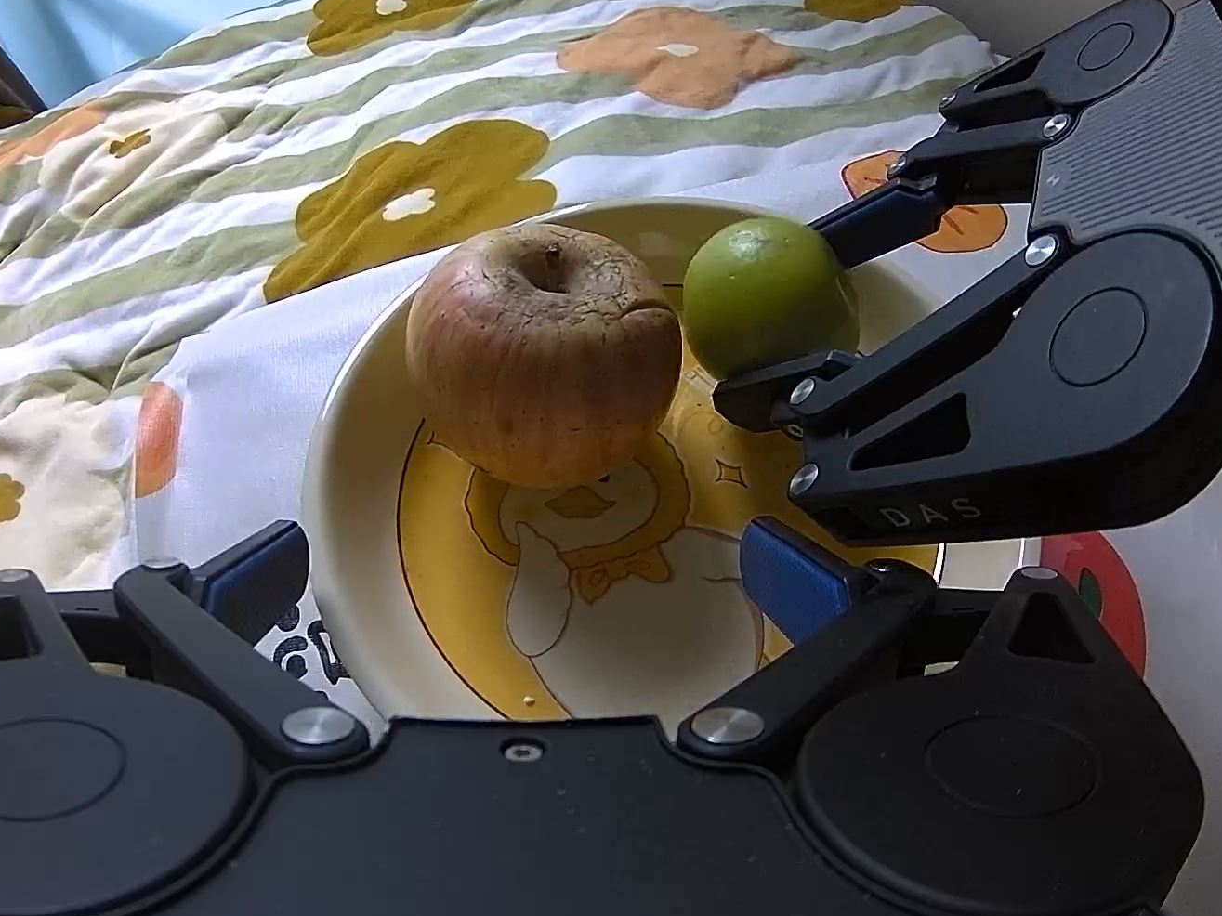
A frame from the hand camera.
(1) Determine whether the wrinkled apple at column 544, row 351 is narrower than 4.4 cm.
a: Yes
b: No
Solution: b
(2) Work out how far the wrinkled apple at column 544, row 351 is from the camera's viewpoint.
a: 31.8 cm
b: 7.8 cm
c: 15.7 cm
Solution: c
